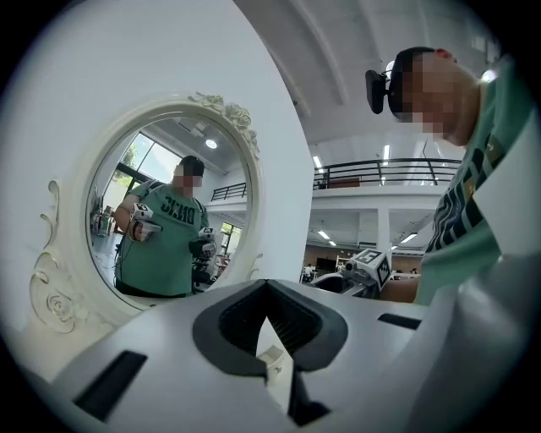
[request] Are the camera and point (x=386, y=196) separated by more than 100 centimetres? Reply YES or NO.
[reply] YES
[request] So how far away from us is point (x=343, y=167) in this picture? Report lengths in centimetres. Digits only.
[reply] 324
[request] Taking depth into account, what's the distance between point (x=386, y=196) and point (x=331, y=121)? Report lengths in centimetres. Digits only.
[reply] 328
